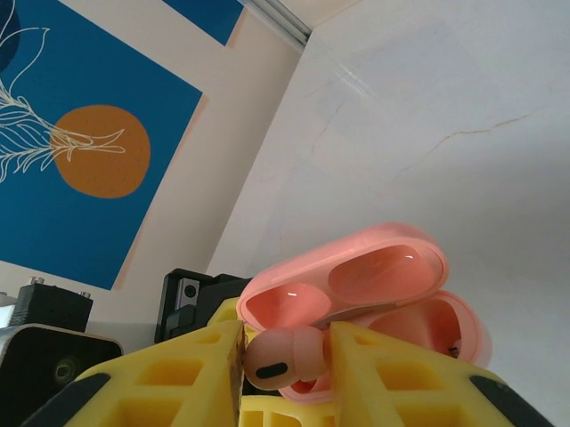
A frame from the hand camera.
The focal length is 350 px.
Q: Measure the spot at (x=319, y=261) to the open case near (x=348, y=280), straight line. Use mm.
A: Close to 11 millimeters.
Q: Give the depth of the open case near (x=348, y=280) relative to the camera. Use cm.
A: 9.1 centimeters or so.
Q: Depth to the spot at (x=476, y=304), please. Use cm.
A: That's 25.6 centimeters.
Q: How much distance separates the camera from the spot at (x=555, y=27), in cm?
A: Around 29.7 centimeters.
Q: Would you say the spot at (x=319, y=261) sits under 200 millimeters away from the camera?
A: Yes
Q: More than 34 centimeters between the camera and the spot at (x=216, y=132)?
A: Yes
